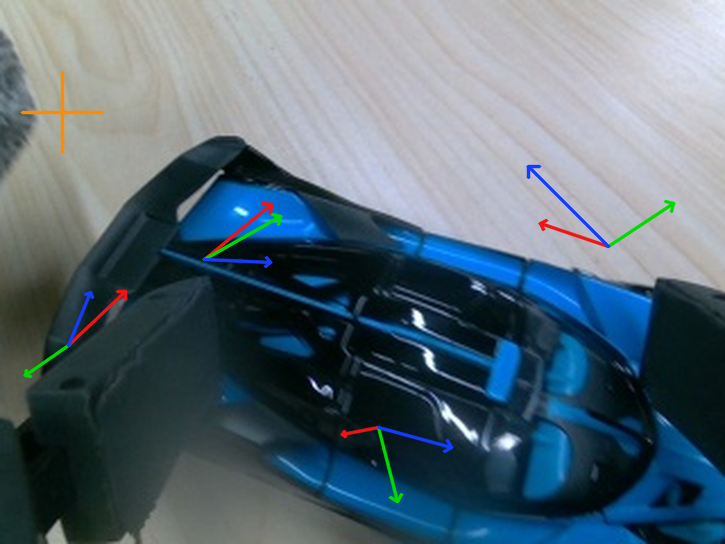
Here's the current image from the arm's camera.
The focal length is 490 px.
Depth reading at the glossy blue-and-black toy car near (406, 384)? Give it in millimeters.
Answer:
87
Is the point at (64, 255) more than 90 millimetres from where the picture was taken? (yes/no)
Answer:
Yes.
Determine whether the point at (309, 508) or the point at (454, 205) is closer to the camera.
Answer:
point at (309, 508)
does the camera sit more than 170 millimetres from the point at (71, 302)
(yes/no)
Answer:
No.
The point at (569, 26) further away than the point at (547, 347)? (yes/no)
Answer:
Yes.
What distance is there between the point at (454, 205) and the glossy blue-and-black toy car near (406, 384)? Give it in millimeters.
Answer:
73
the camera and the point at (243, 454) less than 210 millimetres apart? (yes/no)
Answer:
Yes.
